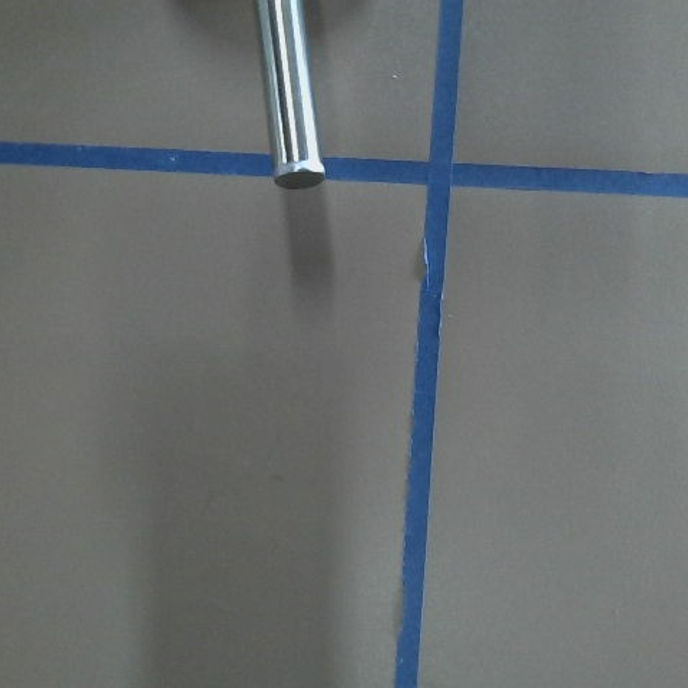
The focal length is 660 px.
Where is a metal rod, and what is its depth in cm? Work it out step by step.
Position in the image: (297, 164)
Endpoints: (267, 95), (311, 90)
Span in pixels = √((311 - 267)² + (95 - 90)²) = 44 px
Real span ≈ 1.6 cm
Distance from the camera = focal length · real span / span in pixels = 660 · 1.6 / 44 = 24.0 cm
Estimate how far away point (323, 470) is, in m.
0.296
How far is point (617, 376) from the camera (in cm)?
28.8
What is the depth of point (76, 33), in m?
0.298
